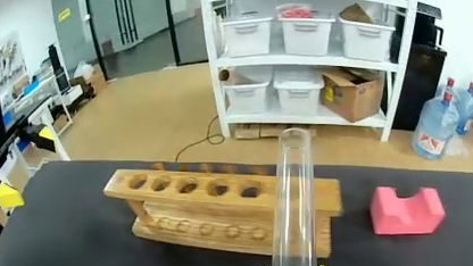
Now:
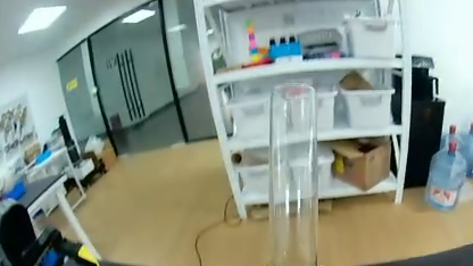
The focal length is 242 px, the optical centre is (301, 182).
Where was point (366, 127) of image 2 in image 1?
[361, 59]
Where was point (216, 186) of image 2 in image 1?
[202, 107]
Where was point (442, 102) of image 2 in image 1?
[444, 53]
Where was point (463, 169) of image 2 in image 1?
[454, 122]
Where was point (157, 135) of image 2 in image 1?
[149, 59]
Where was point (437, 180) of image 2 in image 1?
[426, 125]
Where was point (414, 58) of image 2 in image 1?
[421, 4]
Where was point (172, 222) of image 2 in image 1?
[154, 141]
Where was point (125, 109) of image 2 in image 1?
[118, 34]
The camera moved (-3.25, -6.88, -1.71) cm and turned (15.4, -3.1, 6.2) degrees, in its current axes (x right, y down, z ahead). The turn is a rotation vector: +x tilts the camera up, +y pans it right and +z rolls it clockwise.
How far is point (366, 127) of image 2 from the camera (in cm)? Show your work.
Match in image 1: (361, 59)
Lens distortion: too large to triangulate
Estimated depth ≈ 136.8 cm
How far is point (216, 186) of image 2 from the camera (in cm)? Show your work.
Match in image 1: (202, 107)
Lens distortion: too large to triangulate
Estimated depth ≈ 215.0 cm
